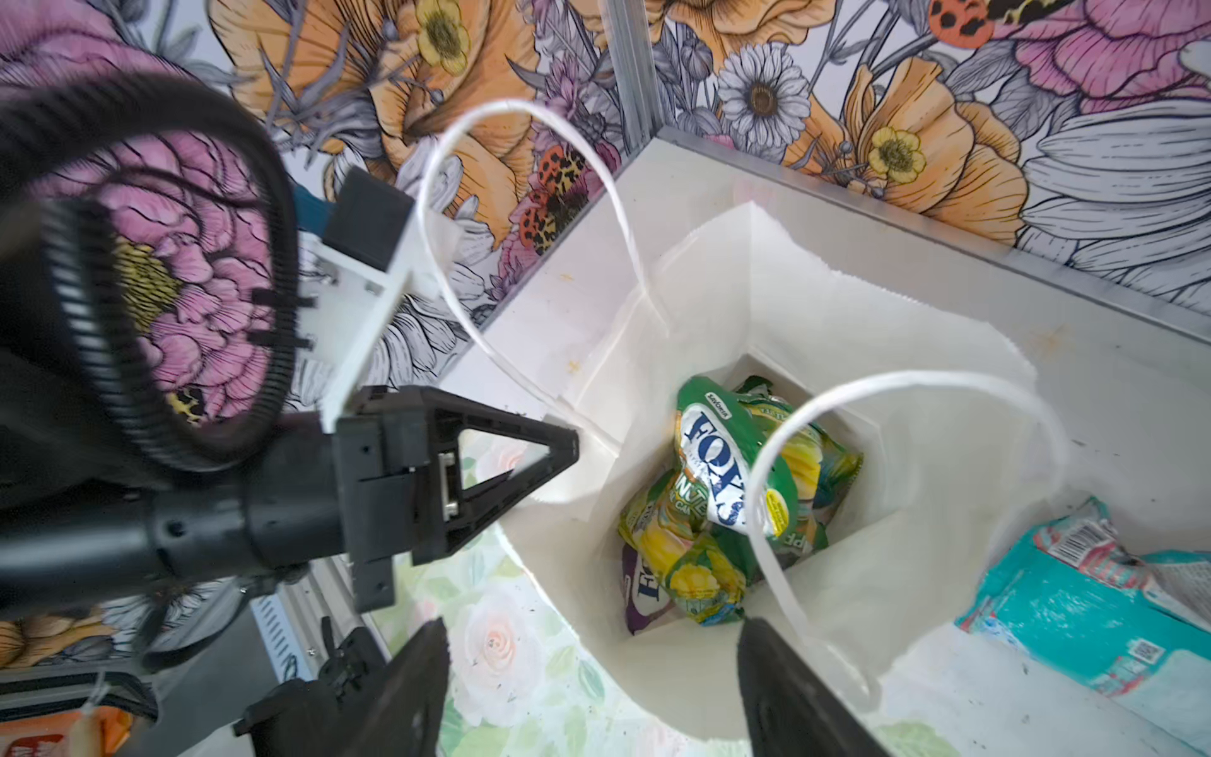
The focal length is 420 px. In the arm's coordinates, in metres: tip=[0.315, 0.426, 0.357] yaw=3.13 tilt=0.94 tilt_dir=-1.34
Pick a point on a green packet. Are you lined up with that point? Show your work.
Green packet: pixel (683, 524)
Spot straight below the gripper: (689, 620)
Offset right in the image ≈ 0.005 m
Offset up in the image ≈ 0.052 m
Image right, in the arm's axes = (cos(yaw), sin(yaw)) = (cos(3.13), sin(3.13)) = (-1.000, 0.012)
Image up, in the arm's axes = (-sin(yaw), cos(yaw)) = (-0.012, -1.000)
Move = offset right × image right + offset up × image up = 0.005 × (-1.000, 0.012) + 0.052 × (-0.012, -1.000) = (-0.006, -0.052) m
New position = tip + move = (0.315, 0.426) + (-0.006, -0.052) = (0.309, 0.374) m
Length of the move = √((-0.006)² + (-0.052)²) = 0.052 m
Lined up (within 0.02 m)? 0.052 ≥ 0.02, so no
